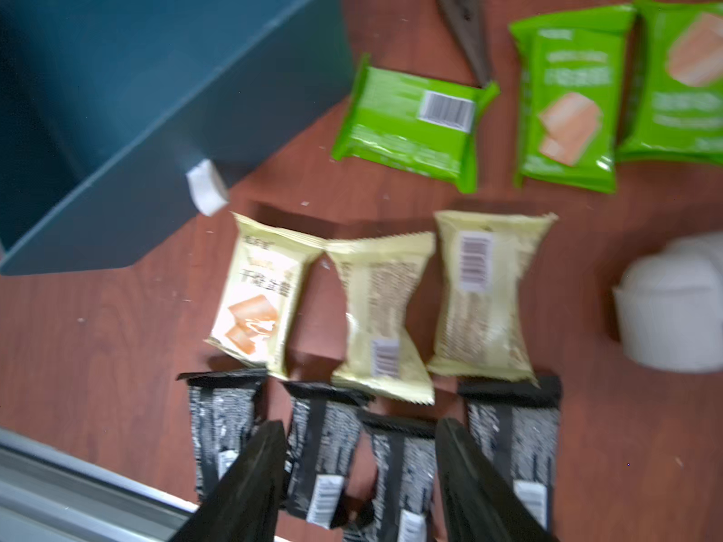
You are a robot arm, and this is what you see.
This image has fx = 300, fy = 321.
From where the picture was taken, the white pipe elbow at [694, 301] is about 12.2 cm away.
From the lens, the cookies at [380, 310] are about 14.4 cm away.
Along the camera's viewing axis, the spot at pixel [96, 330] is 20.7 cm out.
